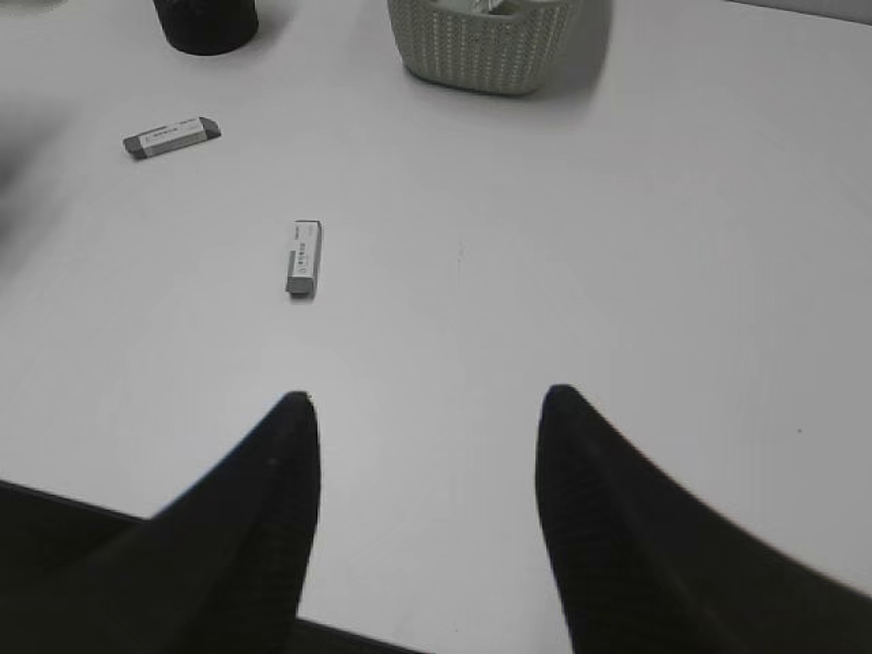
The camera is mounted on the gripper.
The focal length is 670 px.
Q1. Should the operator aim the camera further left or right to push the eraser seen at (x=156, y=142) out of the frame sooner?
A1. right

Q2. Say someone nudges the eraser straight toward the middle of the picture. Would it slide right or left?
A2. right

